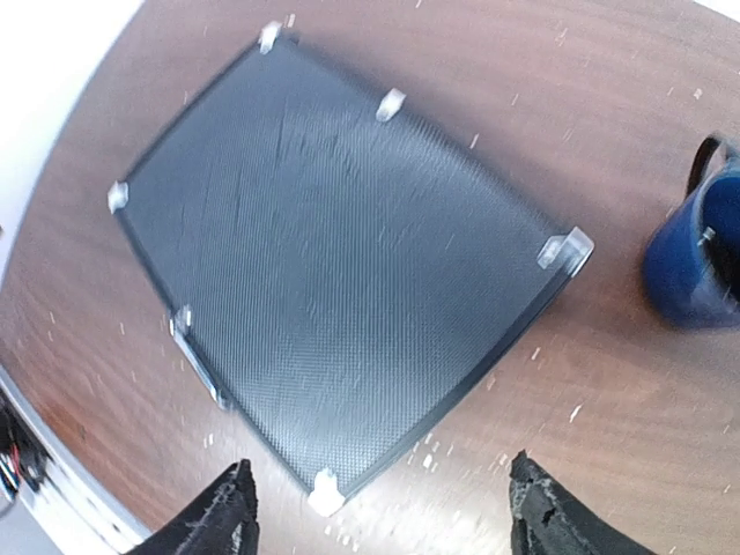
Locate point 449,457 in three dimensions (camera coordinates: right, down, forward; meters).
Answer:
(0.049, 0.120, 0.237)

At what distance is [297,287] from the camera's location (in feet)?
0.718

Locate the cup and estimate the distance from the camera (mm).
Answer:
(694, 248), 157 mm

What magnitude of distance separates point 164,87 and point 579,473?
55.2 cm

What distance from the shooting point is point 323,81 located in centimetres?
24.8

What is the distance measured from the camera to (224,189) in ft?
0.808

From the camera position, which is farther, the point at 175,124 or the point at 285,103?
the point at 175,124

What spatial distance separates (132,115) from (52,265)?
21.0 cm

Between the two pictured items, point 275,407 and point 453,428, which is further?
point 453,428

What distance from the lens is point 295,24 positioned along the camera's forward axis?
35.7 cm

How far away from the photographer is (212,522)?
6.5 cm

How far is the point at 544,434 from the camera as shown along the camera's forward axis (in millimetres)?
226

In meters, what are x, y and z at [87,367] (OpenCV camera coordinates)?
(-0.298, 0.095, 0.322)

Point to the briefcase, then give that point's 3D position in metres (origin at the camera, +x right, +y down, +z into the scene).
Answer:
(337,256), at (-0.022, -0.011, 0.218)

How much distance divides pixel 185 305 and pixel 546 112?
302mm

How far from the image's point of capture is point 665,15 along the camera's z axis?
0.883 ft

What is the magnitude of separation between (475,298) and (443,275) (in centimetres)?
2.1

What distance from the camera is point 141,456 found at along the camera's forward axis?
0.287m
